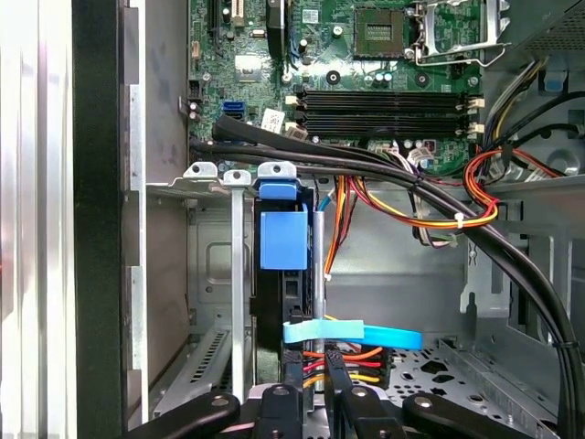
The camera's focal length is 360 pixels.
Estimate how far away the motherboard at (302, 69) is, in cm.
29.7
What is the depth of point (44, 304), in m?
0.319
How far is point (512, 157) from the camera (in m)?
0.277
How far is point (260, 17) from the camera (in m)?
0.298
